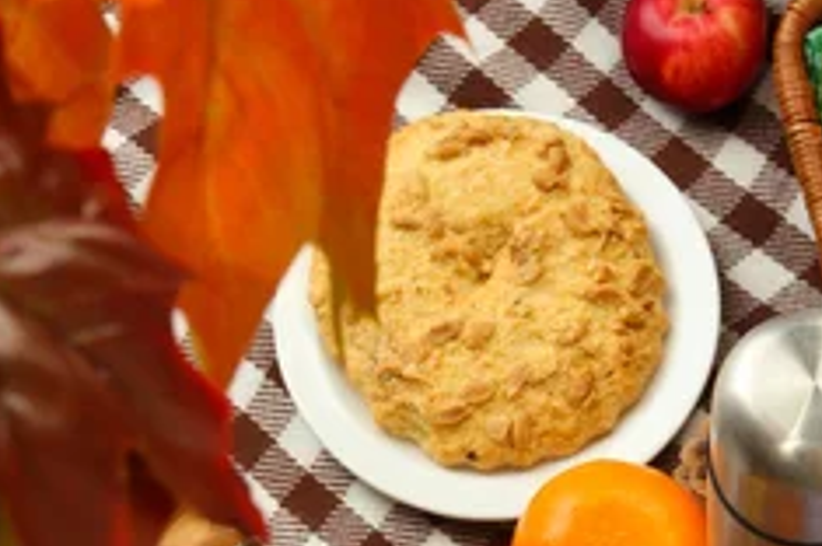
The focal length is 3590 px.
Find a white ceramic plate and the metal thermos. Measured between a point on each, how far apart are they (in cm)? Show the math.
White ceramic plate: at (519, 484), depth: about 157.7 cm
Metal thermos: at (813, 523), depth: about 139.1 cm
Offset across the image: about 11.8 cm
Depth offset = 157.7 - 139.1 = 18.6 cm
Distance = sqrt(offset across the image^2 + depth offset^2) = sqrt(11.8^2 + 18.6^2) = 22.0 cm
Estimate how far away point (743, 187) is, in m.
1.661
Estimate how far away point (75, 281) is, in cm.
85.6
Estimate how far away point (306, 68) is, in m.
0.928
